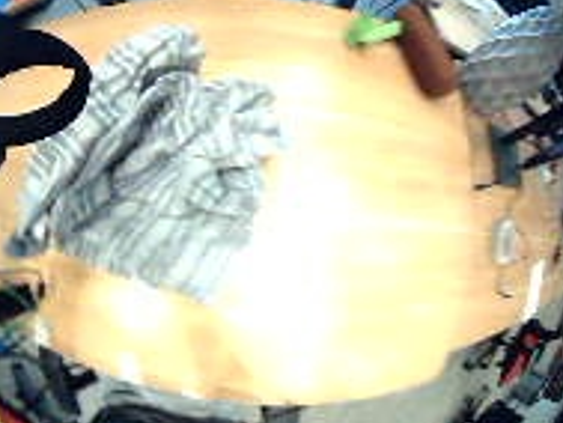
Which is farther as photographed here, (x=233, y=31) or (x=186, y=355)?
(x=233, y=31)

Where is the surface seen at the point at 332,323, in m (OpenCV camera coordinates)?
(0.068, 0.137, 0.278)

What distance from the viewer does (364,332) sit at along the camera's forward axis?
28.2cm

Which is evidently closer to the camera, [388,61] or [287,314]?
[287,314]

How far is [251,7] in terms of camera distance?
383 millimetres

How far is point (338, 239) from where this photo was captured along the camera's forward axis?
0.991 feet

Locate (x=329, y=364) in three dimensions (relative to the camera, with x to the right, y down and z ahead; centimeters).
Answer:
(7.0, 19.1, 26.6)

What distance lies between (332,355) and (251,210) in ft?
0.69

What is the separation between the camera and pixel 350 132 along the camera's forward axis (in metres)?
0.34

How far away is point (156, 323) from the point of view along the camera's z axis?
23.9 cm

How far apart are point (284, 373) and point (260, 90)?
38.1 cm

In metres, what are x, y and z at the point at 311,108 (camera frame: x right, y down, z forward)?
(0.051, -0.154, 0.339)

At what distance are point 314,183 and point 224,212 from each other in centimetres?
12.6

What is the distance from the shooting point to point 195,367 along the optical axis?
9.37 inches

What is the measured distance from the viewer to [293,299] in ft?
0.91

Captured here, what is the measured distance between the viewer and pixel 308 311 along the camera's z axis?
277 millimetres

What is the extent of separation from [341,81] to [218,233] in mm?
317

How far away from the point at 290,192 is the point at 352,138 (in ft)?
0.43

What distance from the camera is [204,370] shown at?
240 millimetres

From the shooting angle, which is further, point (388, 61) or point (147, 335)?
point (388, 61)

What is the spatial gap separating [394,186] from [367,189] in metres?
0.05
